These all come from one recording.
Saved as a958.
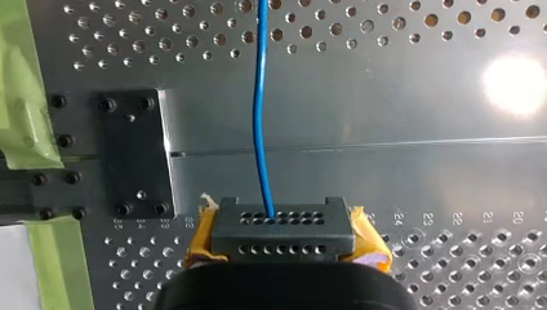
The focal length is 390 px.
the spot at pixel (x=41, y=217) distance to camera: 0.320 metres
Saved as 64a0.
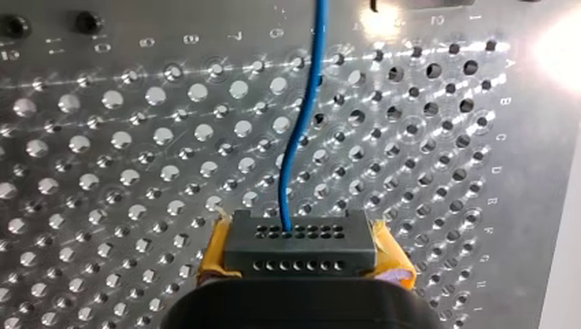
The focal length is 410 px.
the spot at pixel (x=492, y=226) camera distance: 0.255 metres
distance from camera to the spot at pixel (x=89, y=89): 0.195 metres
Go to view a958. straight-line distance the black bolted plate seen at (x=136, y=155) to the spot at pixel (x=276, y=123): 0.111 metres
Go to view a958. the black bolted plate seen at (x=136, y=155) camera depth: 0.296 metres
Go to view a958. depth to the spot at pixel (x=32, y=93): 0.297 metres
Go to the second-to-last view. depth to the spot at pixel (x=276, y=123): 0.279 metres
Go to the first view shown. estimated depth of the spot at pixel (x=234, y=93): 0.278 metres
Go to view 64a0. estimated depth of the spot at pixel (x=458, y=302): 0.275 metres
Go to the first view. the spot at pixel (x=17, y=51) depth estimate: 0.292 metres
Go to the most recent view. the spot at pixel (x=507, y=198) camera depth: 0.249 metres
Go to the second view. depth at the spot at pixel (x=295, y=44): 0.200 metres
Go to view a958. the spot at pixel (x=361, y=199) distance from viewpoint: 0.283 metres
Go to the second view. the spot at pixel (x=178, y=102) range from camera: 0.202 metres
